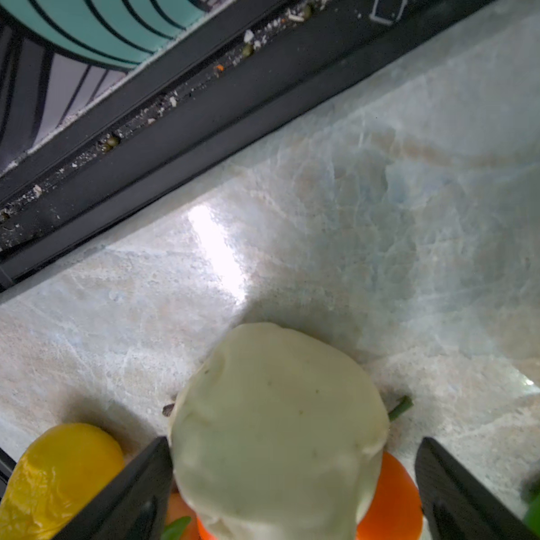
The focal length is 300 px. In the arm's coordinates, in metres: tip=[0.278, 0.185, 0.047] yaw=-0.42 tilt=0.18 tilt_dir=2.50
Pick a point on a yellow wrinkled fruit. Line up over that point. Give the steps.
Yellow wrinkled fruit: pixel (72, 460)
Going straight down, the gripper lands at: (305, 363)
Error right in the image ≈ -0.109 m
Error up in the image ≈ -0.049 m
Image right, in the arm's axes = (cos(yaw), sin(yaw)) = (cos(-0.42), sin(-0.42)) = (0.913, -0.408)
Image up, in the arm's axes = (-sin(yaw), cos(yaw)) = (0.408, 0.913)
Move = error right * image right + error up * image up = -0.109 * (0.913, -0.408) + (-0.049) * (0.408, 0.913) = (-0.120, 0.000) m
Goal = tip + move = (0.278, 0.185) + (-0.120, 0.000) = (0.158, 0.185) m
Length of the move = sqrt((-0.120)^2 + 0.000^2) = 0.120 m
Lined up before the move (within 0.02 m)? 0.120 >= 0.02, so no
